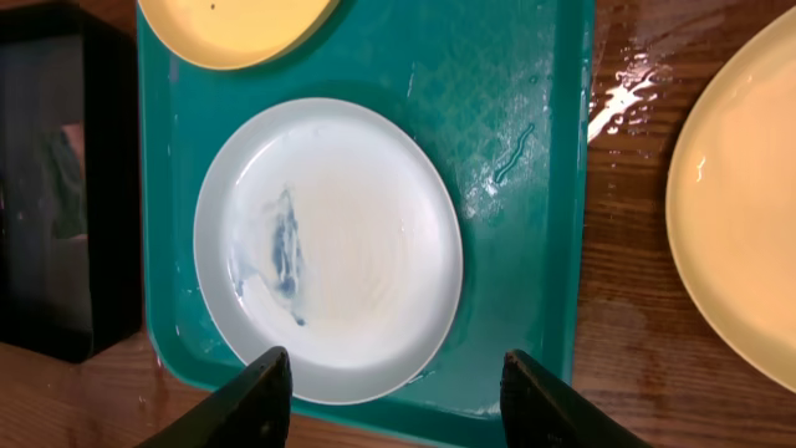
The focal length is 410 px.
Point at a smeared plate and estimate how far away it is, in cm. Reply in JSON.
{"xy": [327, 238], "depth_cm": 25.8}
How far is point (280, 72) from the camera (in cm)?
26.5
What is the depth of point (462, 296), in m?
0.233
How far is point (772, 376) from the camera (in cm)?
17.4
